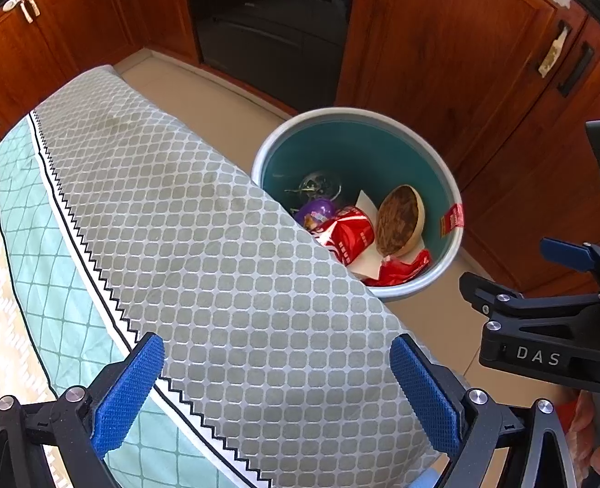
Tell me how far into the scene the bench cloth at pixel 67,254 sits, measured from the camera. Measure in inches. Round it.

7 in.

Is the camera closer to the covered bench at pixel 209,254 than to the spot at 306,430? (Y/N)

N.

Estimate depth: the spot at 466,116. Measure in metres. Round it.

0.41 m.

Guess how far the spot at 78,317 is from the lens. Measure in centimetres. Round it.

15 cm.

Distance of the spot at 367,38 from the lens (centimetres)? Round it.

43 cm.

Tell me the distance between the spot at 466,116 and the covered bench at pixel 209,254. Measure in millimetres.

500 mm.

